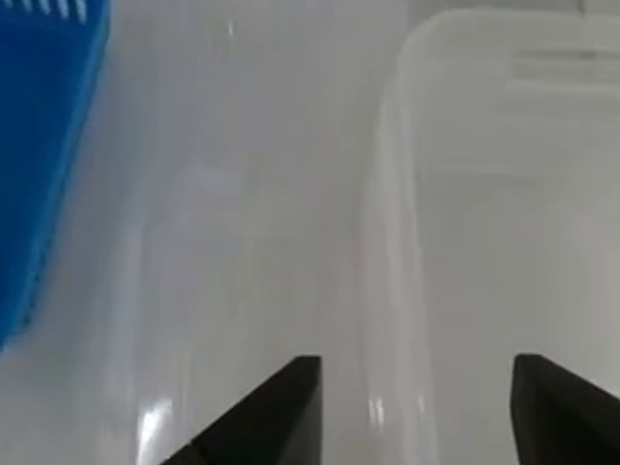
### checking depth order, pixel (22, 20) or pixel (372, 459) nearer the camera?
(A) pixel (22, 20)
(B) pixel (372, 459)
B

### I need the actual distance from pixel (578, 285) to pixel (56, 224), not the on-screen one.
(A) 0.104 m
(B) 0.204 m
B

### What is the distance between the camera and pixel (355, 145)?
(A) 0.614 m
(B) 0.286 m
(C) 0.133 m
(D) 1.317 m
B

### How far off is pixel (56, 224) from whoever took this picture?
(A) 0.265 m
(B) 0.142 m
A

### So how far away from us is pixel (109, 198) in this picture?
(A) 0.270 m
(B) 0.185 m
A

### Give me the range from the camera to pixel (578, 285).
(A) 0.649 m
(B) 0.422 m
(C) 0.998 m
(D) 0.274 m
D

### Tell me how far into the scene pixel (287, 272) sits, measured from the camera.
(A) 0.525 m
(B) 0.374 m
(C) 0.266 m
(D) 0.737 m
C

